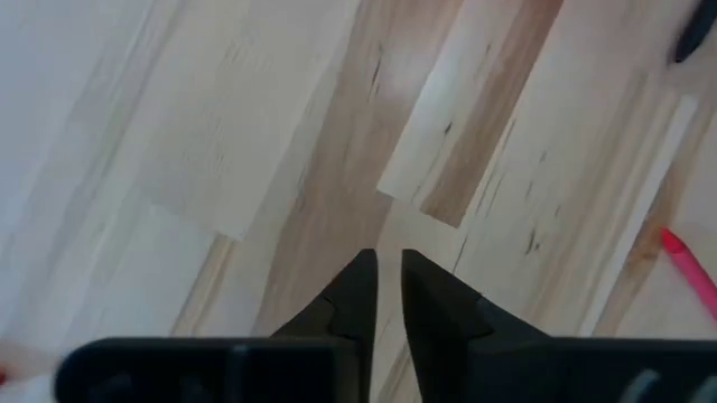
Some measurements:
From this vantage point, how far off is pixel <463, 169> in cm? 17.2 centimeters
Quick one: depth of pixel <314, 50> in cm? 16.2 centimeters
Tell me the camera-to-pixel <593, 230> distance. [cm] 18.0 centimeters
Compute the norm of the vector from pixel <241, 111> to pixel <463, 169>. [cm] 10.5 centimeters
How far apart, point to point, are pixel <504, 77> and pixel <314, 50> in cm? 9.0 centimeters
